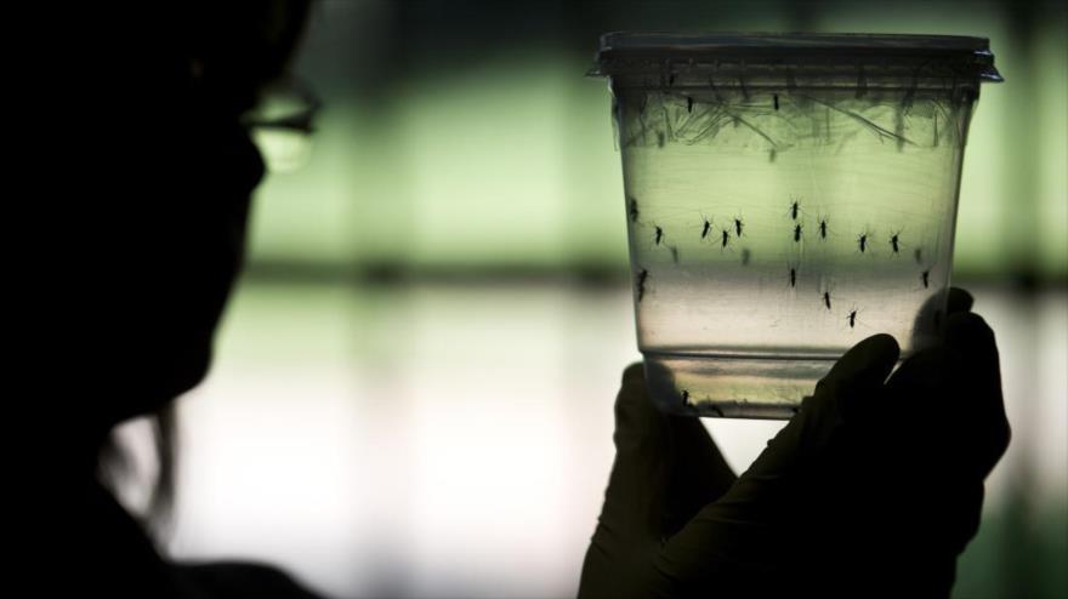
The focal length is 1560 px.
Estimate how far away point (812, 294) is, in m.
0.458
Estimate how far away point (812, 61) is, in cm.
44.7
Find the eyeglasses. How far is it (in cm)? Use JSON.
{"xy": [284, 124], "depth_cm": 58.4}
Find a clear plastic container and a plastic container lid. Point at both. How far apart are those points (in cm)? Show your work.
Clear plastic container: pixel (784, 204), depth ≈ 45.7 cm
Plastic container lid: pixel (800, 53), depth ≈ 44.5 cm
Offset in the image plane ≈ 4.2 cm
Depth offset = 45.7 - 44.5 = 1.2 cm
Straight-line distance = sqrt(offset in the image plane^2 + depth offset^2) = sqrt(4.2^2 + 1.2^2) = 4.4 cm
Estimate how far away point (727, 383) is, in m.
0.472
